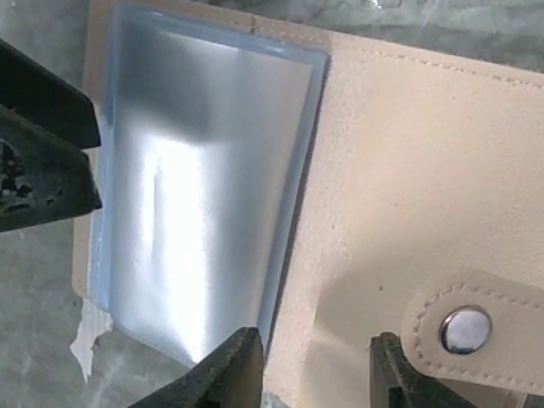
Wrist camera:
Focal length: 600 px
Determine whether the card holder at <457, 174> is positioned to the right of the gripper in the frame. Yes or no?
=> Yes.
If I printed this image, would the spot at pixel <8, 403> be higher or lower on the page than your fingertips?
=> Lower.
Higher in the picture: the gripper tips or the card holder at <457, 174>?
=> The card holder at <457, 174>.
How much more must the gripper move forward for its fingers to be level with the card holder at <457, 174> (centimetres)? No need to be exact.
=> 2 centimetres.
